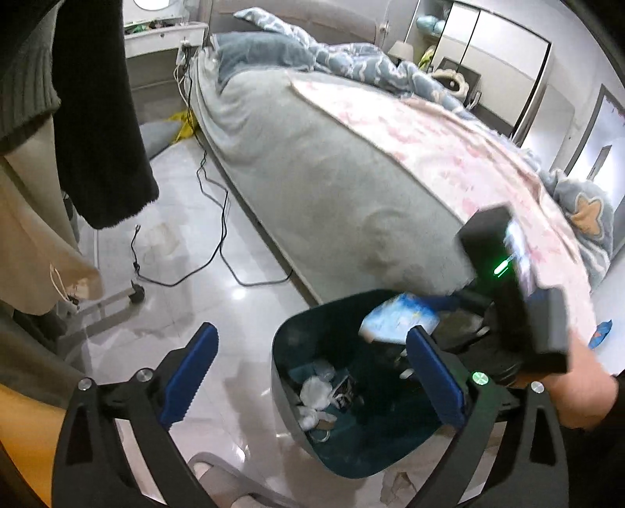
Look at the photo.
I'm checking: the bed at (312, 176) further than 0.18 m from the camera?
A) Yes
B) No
A
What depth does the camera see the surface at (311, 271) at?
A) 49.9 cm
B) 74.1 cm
A
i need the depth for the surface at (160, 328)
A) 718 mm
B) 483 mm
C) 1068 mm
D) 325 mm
B
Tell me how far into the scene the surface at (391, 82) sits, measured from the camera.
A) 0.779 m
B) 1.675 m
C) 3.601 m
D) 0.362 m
A
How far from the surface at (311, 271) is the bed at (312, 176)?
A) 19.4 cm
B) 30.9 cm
A
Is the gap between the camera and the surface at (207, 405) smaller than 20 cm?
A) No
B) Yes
A
